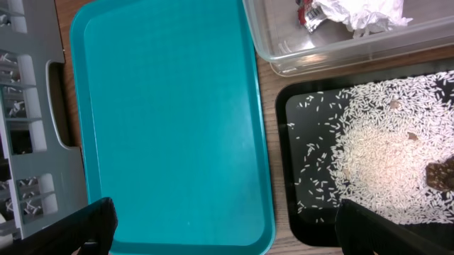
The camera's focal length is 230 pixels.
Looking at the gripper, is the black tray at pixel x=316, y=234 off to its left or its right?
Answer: right
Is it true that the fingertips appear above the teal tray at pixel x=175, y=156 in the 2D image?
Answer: no
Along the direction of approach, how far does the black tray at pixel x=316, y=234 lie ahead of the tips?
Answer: approximately 138 millimetres
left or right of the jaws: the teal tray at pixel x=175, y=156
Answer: left
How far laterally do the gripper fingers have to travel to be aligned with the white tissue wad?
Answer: right: 136 millimetres
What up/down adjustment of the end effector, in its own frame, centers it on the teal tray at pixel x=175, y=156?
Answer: down: 115 millimetres
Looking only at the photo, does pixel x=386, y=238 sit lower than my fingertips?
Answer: yes
